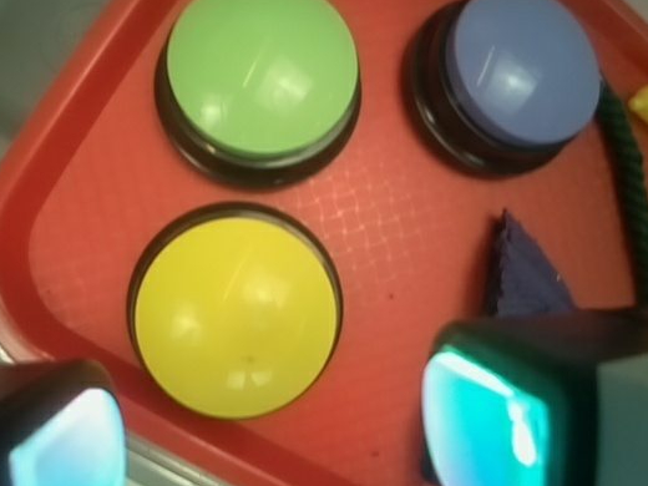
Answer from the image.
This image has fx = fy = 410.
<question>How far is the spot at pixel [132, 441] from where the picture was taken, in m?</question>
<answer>0.161 m</answer>
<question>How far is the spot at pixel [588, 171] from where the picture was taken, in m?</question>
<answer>0.212 m</answer>
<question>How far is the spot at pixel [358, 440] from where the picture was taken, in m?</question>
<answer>0.182 m</answer>
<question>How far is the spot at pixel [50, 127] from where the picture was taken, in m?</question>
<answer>0.146 m</answer>
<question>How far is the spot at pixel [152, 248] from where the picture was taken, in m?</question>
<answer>0.149 m</answer>
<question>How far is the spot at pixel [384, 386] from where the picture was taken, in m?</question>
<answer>0.185 m</answer>
